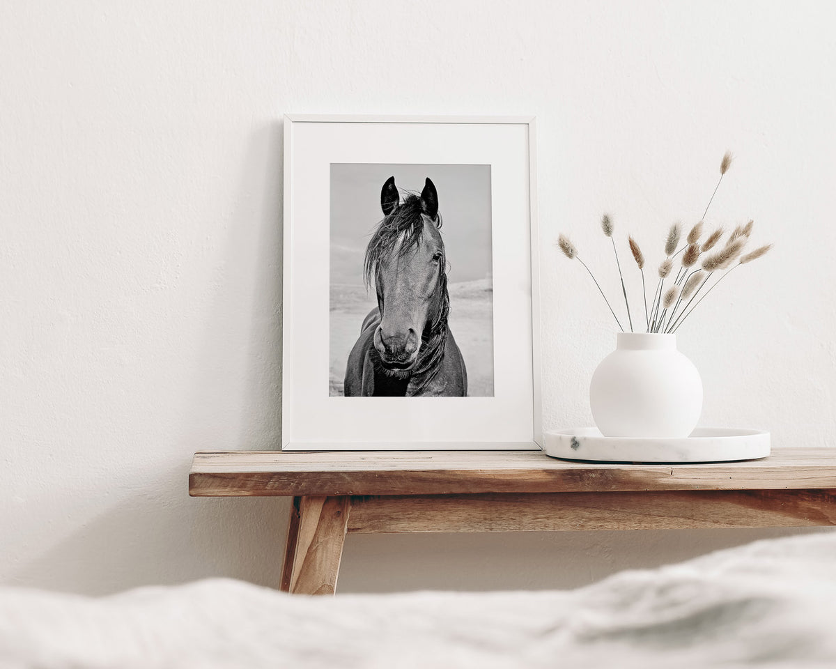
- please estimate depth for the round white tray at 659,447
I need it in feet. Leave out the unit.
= 4.3
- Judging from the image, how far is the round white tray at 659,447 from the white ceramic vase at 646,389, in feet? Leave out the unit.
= 0.3
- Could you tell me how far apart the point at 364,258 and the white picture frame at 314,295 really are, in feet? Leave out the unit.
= 0.3
